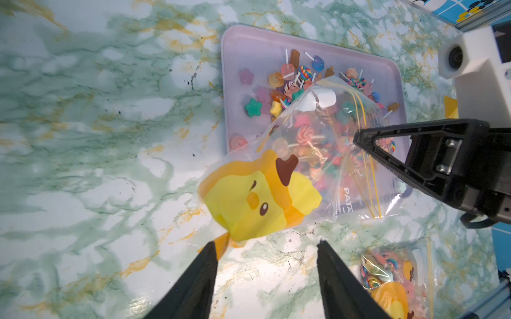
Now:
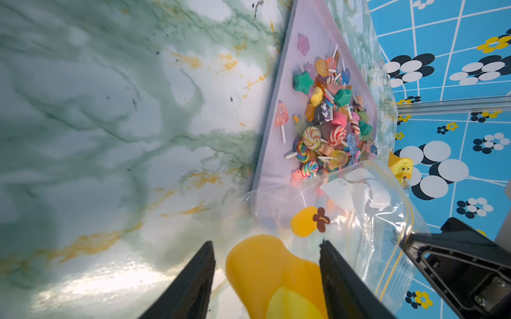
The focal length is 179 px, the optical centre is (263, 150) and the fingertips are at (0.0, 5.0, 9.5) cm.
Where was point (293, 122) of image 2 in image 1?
[258, 142]
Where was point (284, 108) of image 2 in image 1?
[240, 138]
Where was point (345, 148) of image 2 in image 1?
[323, 140]
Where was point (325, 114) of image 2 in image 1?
[285, 122]
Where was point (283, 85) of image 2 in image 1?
[236, 119]
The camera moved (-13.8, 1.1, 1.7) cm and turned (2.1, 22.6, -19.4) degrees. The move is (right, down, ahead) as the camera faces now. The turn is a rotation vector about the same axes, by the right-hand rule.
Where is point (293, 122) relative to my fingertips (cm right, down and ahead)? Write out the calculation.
In image 1: (258, 142)
Lens distortion: small
With the camera's turn undone = (258, 142) rotated by (-2.1, -22.6, 19.4) degrees = (186, 134)
Parallax in x = 186 - 293 = -107 px
Pixels from centre = 186 - 263 = -77 px
Depth = (focal length * move right - pixels from centre * move ahead) / parallax = (179 * (-13.8) - (-77) * 1.7) / (-107) = (-2470.2 - (-130.9)) / (-107) = -2339.3 / (-107) = 21.9 cm
Right of the camera ≈ 3.6 cm
Down from the camera ≈ -3.1 cm
Offset = (right, down, depth) - fingertips = (3.6, -3.1, 21.9) - (0.0, 5.0, 9.5) = (3.6, -8.1, 12.4) cm
Between the fingers? no
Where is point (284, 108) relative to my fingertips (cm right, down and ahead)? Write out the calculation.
In image 1: (240, 138)
Lens distortion: small
With the camera's turn undone = (240, 138) rotated by (-2.1, -22.6, 19.4) degrees = (167, 122)
Parallax in x = 167 - 284 = -117 px
Pixels from centre = 167 - 263 = -96 px
Depth = (focal length * move right - pixels from centre * move ahead) / parallax = (179 * (-13.8) - (-96) * 1.7) / (-117) = (-2470.2 - (-163.2)) / (-117) = -2307 / (-117) = 19.7 cm
Right of the camera ≈ 2.2 cm
Down from the camera ≈ -4.3 cm
Offset = (right, down, depth) - fingertips = (2.2, -4.3, 19.7) - (0.0, 5.0, 9.5) = (2.2, -9.3, 10.2) cm
Between the fingers? no
